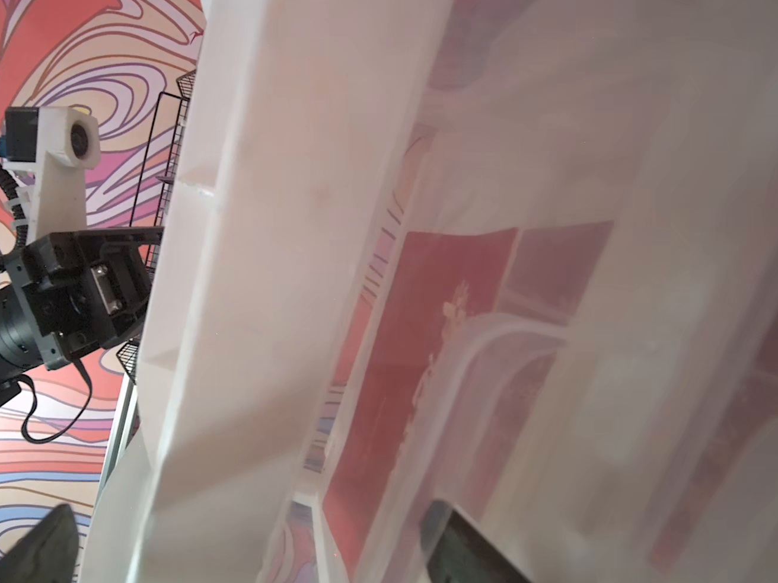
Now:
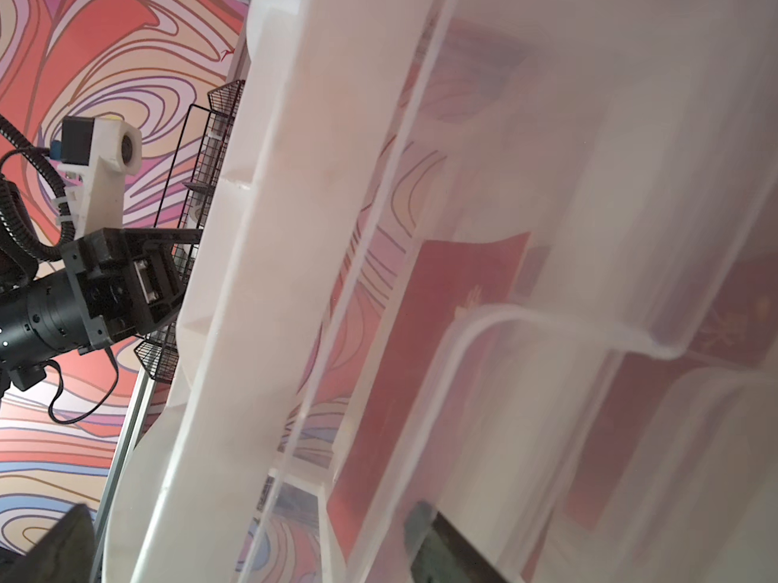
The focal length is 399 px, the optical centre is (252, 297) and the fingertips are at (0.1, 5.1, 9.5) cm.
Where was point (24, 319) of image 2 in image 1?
out of view
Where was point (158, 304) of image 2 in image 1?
[120, 314]
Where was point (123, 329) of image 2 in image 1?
[84, 343]
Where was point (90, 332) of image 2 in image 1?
[43, 351]
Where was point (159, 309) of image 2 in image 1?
[123, 320]
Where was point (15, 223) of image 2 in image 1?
out of view
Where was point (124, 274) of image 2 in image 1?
[82, 282]
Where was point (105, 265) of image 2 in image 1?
[55, 275]
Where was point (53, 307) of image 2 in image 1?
[10, 322]
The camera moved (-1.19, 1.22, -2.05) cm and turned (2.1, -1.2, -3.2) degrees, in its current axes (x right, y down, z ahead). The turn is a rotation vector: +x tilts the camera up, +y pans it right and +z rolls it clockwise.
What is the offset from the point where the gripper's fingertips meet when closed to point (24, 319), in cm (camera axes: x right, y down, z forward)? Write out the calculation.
Match in image 1: out of view, so can't triangulate
Depth: about 29.4 cm
Right of the camera = (x - centre x) * depth / focal length = (24 - 252) * 29.4 / 399 = -16.8 cm
Down from the camera = (y - centre y) * depth / focal length = (319 - 297) * 29.4 / 399 = 1.6 cm
Offset = (right, down, depth) - fingertips = (-16.8, 1.6, 29.4) - (0.1, 5.1, 9.5) = (-16.9, -3.5, 19.9) cm
If I closed now, would that point be between the fingertips? no
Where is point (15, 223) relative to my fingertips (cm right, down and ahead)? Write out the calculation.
Match in image 1: out of view, so can't triangulate
Depth: about 27.6 cm
Right of the camera: about -16.4 cm
Down from the camera: about -4.7 cm
Offset = (right, down, depth) - fingertips = (-16.4, -4.7, 27.6) - (0.1, 5.1, 9.5) = (-16.5, -9.8, 18.1) cm
If I closed now, would that point be between the fingertips? no
